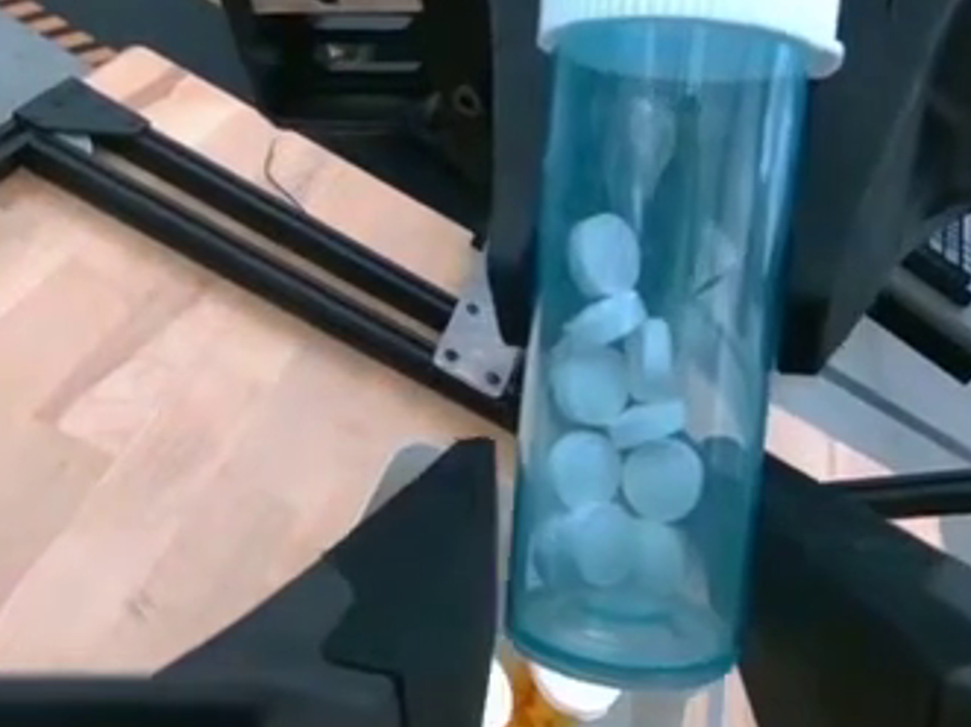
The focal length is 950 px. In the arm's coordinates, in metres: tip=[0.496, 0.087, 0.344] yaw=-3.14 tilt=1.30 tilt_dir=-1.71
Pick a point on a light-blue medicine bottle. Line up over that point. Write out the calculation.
Light-blue medicine bottle: pixel (646, 341)
Going straight down, the gripper lands at: (608, 484)
Offset right in the image ≈ -0.012 m, ignoring height (the point only appears right of the landing spot because of the viewpoint)
Offset up in the image ≈ -0.012 m, ignoring height (the point only appears above the landing spot because of the viewpoint)
Image right, in the arm's axes = (cos(yaw), sin(yaw)) = (cos(-3.14), sin(-3.14)) = (-1.000, -0.002)
Image up, in the arm's axes = (-sin(yaw), cos(yaw)) = (0.002, -1.000)
Move = offset right · image right + offset up · image up = -0.012 · (-1.000, -0.002) + (-0.012) · (0.002, -1.000) = (0.012, 0.012) m
Target = tip + move = (0.496, 0.087) + (0.012, 0.012) = (0.508, 0.099) m
Distance to move = √(0.012² + 0.012²) = 0.017 m
Lined up to begin with (within 0.02 m)? 0.017 < 0.02, so yes
